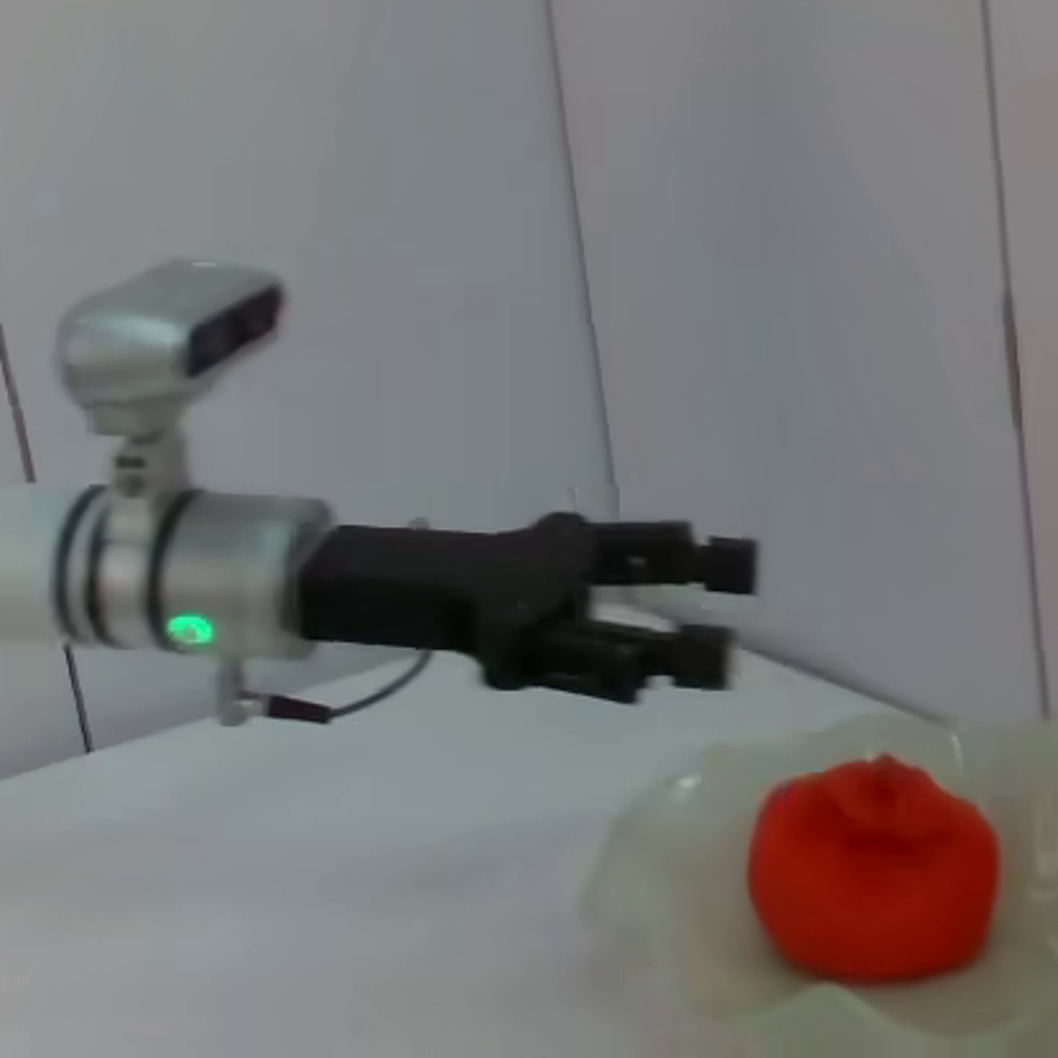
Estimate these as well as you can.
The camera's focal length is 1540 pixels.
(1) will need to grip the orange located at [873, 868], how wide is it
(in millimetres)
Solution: Looks like 83 millimetres.
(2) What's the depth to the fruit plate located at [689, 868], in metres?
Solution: It's 0.578 metres away.
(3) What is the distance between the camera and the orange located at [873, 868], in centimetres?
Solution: 51.0 centimetres or so.
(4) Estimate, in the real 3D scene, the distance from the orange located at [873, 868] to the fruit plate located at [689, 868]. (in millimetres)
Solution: Roughly 88 millimetres.
